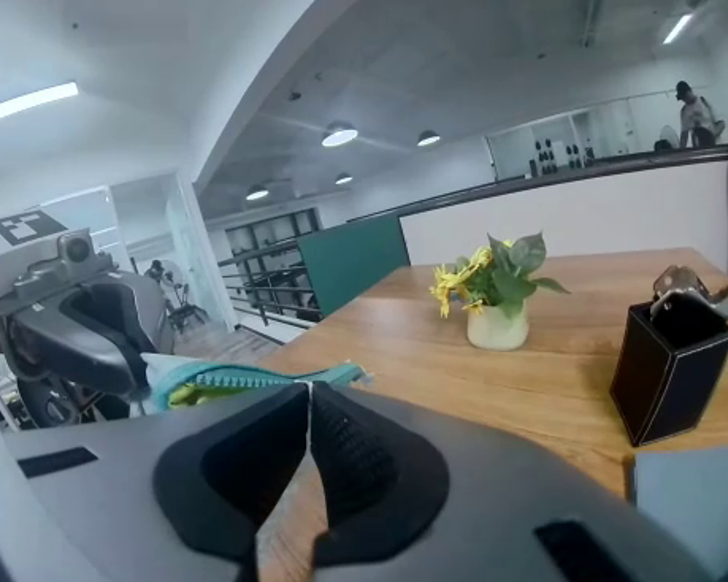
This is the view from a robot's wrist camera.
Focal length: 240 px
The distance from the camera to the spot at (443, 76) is 3185 millimeters.
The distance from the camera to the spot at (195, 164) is 2164 millimeters.
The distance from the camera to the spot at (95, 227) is 1689 millimeters.
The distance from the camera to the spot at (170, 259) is 2946 millimeters.
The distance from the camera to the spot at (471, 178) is 4998 millimeters.
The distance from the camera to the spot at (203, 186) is 2538 millimeters.
